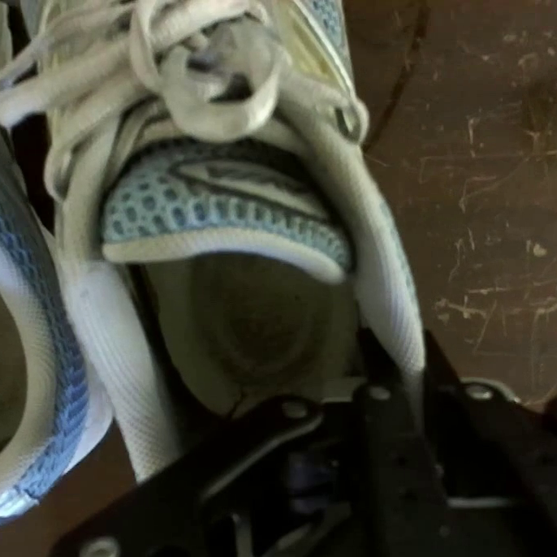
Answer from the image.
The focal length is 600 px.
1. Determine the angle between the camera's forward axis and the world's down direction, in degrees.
10 degrees
